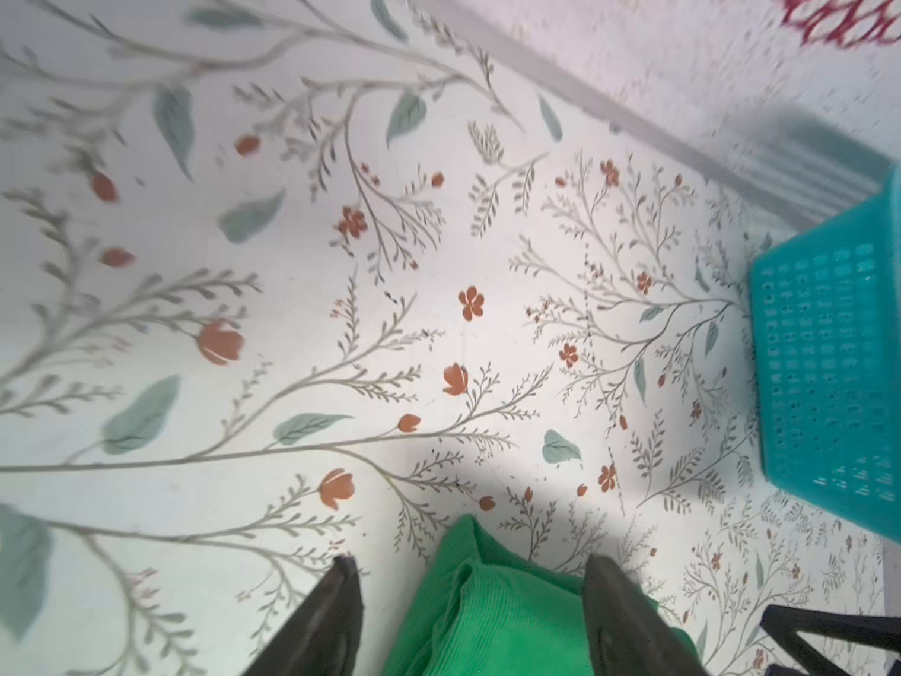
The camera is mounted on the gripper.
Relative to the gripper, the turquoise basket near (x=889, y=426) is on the right.
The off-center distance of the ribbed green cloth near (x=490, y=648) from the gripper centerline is 0.2 in to the right.
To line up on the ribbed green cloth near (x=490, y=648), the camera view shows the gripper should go down.
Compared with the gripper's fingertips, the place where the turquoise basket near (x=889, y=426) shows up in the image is higher.
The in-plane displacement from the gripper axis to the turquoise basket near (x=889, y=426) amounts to 10.8 in to the right and 2.8 in down.
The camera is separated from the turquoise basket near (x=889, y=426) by 10.3 in.
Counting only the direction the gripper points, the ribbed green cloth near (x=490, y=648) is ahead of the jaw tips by 1.1 in.
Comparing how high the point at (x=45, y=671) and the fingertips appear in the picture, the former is lower.
